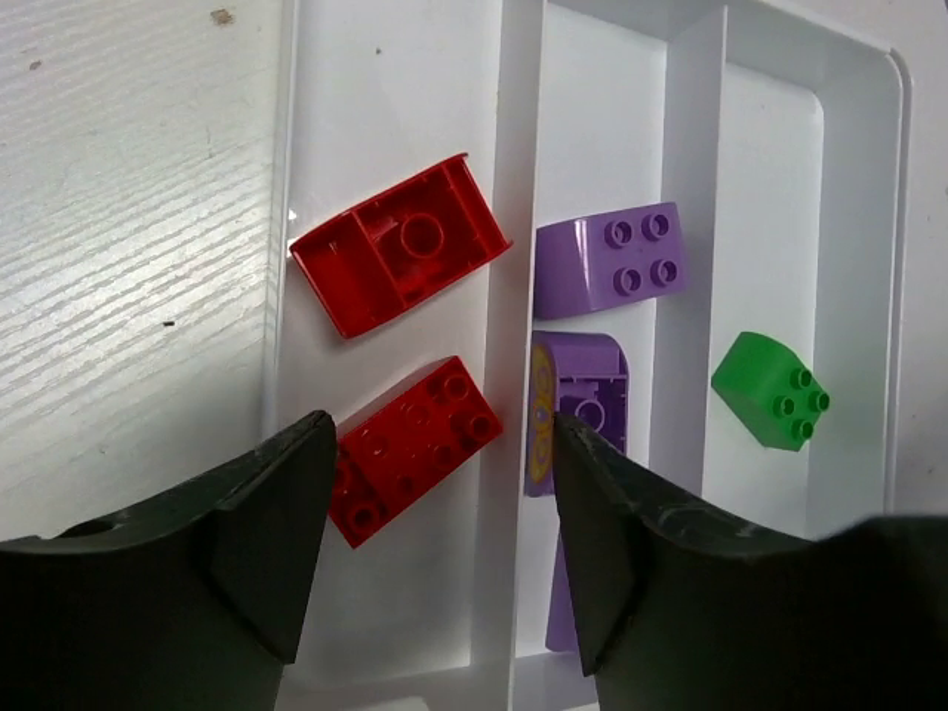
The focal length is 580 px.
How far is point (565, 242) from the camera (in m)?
0.193
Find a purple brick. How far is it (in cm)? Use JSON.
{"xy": [619, 258], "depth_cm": 19.6}
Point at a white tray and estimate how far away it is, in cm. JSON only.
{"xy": [748, 111], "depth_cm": 27.1}
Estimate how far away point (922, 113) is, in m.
0.332
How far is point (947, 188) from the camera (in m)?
0.343
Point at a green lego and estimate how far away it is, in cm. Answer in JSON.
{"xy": [765, 384], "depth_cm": 25.4}
